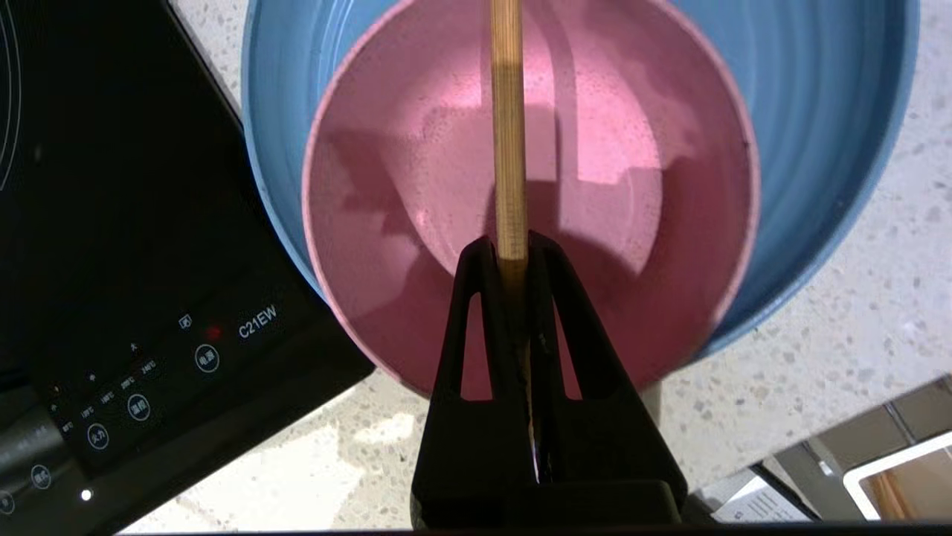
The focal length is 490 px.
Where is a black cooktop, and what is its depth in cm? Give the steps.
Position in the image: (133, 224)
Edges: (187, 33), (187, 487)
Span in the image = 487 − 33 = 454 px
True span ≈ 20.0 cm
Depth = focal length × true span / span in the image = 490 × 20.0 / 454 = 21.6 cm
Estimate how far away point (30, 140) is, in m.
0.226
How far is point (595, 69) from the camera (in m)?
0.153
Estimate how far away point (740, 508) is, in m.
0.695
